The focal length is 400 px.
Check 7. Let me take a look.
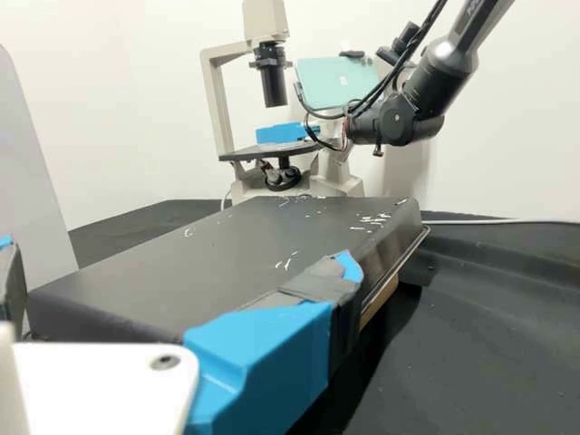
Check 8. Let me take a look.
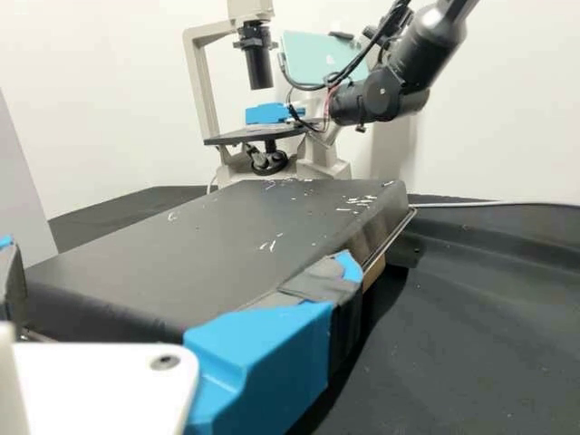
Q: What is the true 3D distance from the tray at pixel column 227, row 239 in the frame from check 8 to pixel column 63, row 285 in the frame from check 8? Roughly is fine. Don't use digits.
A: fourteen centimetres
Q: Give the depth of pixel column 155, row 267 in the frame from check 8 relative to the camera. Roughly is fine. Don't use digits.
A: thirty-four centimetres
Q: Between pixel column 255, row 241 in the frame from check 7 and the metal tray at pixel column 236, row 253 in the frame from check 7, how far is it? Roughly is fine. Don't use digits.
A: three centimetres
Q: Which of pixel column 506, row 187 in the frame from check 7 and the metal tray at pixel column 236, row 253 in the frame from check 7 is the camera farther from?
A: pixel column 506, row 187 in the frame from check 7
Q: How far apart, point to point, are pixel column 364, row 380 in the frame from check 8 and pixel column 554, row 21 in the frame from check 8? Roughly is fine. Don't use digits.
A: sixty-eight centimetres
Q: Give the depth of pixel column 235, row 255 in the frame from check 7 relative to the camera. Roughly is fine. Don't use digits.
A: forty centimetres
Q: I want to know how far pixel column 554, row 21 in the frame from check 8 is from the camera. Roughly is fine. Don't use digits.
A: sixty-eight centimetres
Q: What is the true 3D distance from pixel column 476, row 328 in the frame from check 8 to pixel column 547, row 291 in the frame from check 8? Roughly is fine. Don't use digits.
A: ten centimetres
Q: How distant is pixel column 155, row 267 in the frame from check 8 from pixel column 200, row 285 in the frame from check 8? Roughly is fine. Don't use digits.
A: seven centimetres
